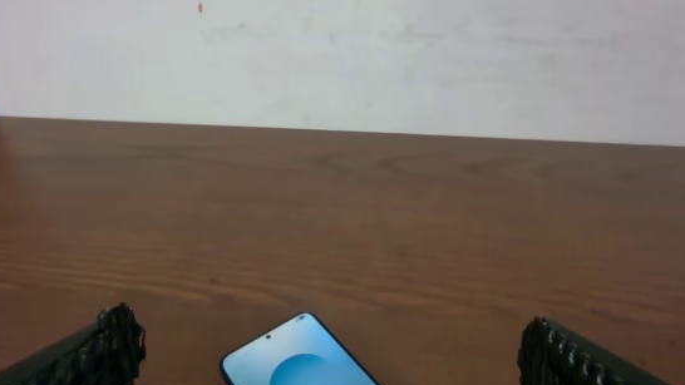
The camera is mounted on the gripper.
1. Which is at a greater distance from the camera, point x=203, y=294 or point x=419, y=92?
Point x=419, y=92
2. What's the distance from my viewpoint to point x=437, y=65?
22.3 inches
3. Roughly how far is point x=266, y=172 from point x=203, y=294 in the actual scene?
8.2 inches
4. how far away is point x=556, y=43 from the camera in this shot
21.7 inches
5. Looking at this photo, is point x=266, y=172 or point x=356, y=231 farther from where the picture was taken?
Point x=266, y=172
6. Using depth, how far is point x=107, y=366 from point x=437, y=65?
21.9 inches
